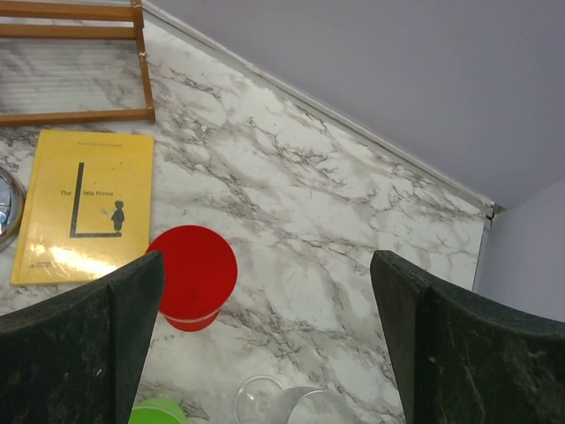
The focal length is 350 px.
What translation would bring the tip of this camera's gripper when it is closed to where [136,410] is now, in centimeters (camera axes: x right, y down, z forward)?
(-10.1, 12.6, 10.3)

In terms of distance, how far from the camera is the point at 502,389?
2.54 inches

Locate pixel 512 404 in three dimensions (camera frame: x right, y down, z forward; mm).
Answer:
(43, 36, 64)

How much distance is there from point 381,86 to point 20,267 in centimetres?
57.5

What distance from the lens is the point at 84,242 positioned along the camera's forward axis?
0.43 meters

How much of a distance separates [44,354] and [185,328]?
376 millimetres

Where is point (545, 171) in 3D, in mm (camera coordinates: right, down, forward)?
(436, -70, 574)

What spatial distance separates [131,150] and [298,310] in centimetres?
32.8

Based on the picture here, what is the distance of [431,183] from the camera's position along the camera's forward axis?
63.9 cm

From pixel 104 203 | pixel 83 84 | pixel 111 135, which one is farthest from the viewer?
pixel 83 84

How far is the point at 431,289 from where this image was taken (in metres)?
0.10

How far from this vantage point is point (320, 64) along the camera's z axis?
59.7 centimetres

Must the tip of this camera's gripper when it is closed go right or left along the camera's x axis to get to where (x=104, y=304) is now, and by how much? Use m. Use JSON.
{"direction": "left", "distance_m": 0.043}

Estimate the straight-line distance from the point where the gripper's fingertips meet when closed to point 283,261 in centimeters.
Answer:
35.8

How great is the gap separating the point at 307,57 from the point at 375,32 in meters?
0.13

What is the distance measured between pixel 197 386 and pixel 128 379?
341 millimetres

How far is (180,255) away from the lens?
0.996ft

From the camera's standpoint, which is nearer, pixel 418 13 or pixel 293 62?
pixel 418 13

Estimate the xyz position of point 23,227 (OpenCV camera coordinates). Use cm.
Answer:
(-31.9, 1.7, 42.0)

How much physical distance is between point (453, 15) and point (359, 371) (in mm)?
489

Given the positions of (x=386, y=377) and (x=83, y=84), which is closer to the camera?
(x=386, y=377)

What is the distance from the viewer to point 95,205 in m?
0.45

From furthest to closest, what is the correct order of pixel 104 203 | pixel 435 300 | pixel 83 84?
1. pixel 83 84
2. pixel 104 203
3. pixel 435 300

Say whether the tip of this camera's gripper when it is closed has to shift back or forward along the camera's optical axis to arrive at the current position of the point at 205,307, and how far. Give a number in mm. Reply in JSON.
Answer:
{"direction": "forward", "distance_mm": 142}

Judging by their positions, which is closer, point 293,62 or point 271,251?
point 271,251

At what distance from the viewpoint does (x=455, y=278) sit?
567 mm

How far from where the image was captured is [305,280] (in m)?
0.50
